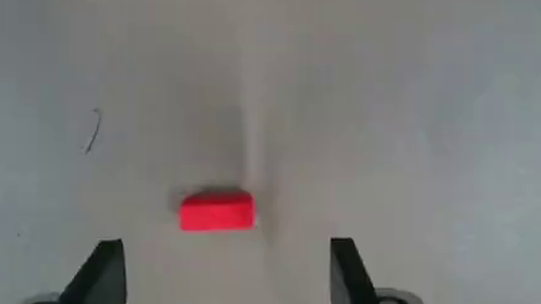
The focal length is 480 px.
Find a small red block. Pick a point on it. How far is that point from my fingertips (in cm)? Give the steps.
Where the fingertips would meet: at (230, 253), depth ≈ 15.6 cm
Small red block: at (210, 210), depth ≈ 20.2 cm
Ahead = object depth − fingertip depth = 20.2 − 15.6 = 4.6 cm
Right of the fingertips ≈ -1.1 cm
Down from the fingertips ≈ -0.2 cm
Total distance = √(ahead² + right² + down²) = √(4.6² + (-1.1)² + (-0.2)²) = 4.7 cm
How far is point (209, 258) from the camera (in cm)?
21.5
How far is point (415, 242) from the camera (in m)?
0.211
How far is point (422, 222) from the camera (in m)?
0.210
